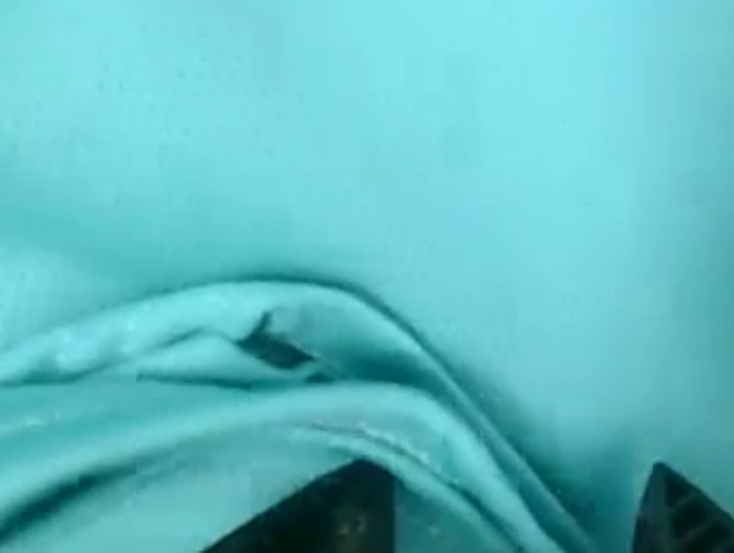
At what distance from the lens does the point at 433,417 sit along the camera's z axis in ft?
0.401

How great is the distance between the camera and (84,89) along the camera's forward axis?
0.381 feet

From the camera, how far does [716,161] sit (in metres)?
0.126

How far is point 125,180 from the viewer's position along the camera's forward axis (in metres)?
0.118

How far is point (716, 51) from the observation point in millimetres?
127

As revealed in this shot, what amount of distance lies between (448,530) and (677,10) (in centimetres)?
6.8

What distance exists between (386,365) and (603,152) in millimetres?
35

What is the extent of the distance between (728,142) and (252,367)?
62 millimetres

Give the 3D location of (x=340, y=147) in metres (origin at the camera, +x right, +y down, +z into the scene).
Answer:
(-0.003, -0.014, 0.120)

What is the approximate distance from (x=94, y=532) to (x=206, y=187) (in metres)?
0.041

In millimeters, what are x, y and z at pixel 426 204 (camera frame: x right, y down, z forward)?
(7, -8, 122)

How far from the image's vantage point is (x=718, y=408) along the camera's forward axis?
131 mm

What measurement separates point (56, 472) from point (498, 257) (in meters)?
0.054

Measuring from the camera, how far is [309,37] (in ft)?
0.389

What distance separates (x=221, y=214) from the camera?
120 millimetres

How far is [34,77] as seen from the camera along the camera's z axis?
115 millimetres

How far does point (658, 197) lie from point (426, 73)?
1.23 inches

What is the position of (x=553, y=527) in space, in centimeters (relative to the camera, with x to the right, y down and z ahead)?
(2.3, 3.1, 12.9)
